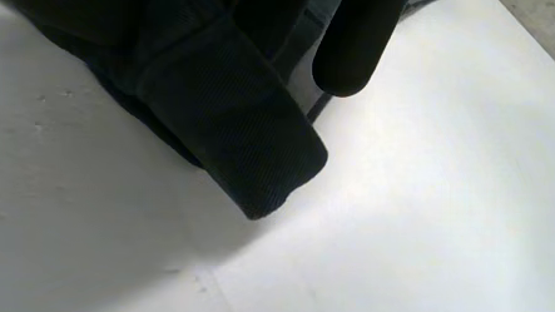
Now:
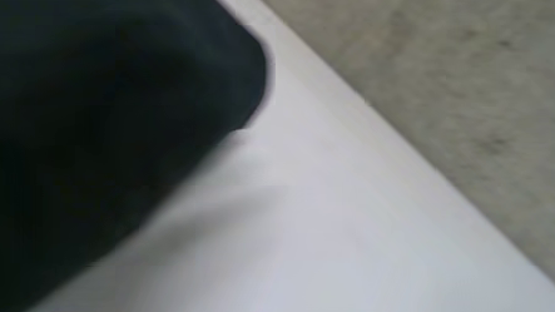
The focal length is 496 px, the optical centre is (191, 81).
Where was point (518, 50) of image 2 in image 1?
out of view
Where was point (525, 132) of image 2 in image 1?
out of view
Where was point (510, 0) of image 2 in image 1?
out of view
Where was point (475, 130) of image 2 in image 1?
out of view
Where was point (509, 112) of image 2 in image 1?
out of view
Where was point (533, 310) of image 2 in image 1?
out of view
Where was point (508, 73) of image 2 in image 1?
out of view
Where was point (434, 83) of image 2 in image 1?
out of view
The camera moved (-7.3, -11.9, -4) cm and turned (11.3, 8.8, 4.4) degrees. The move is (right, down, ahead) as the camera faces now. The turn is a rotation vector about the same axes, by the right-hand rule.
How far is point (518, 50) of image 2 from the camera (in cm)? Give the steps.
Match in image 1: out of view, so can't triangulate
Depth ~ 58.3 cm
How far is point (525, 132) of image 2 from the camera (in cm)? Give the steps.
Match in image 1: out of view, so can't triangulate
Depth ~ 57.8 cm
